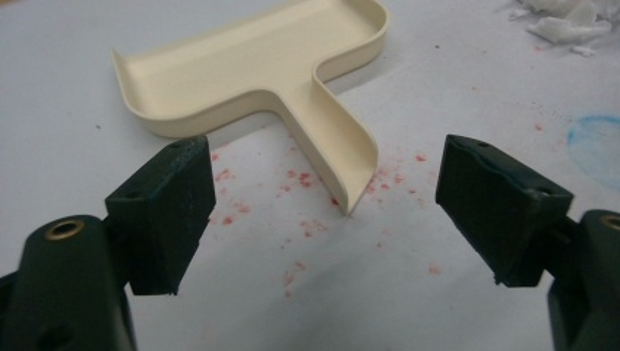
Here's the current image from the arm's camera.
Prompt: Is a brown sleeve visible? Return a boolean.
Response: false

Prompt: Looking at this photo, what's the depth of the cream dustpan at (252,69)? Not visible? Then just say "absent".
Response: 21.5 centimetres

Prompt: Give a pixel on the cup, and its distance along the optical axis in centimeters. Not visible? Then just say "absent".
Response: absent

